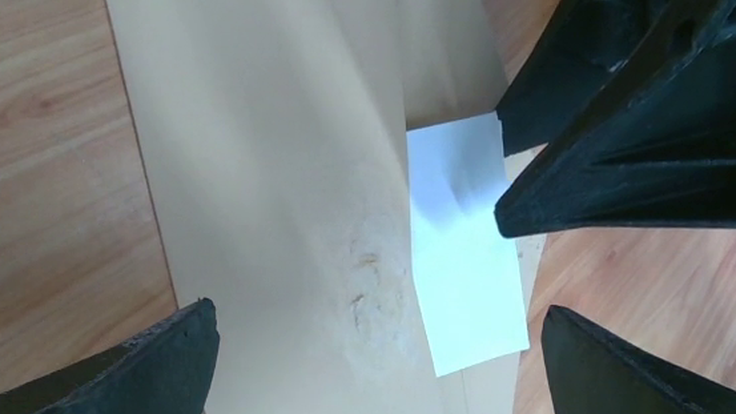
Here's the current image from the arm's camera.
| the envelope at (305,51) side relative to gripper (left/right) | left |
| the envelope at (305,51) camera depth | 183 millimeters |
